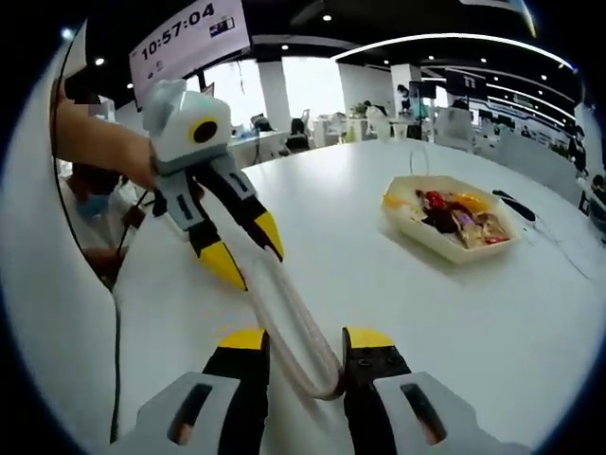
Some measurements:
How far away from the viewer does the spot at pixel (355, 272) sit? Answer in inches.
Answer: Around 7.4 inches
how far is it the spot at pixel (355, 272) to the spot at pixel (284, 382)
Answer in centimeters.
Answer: Around 11.8 centimeters
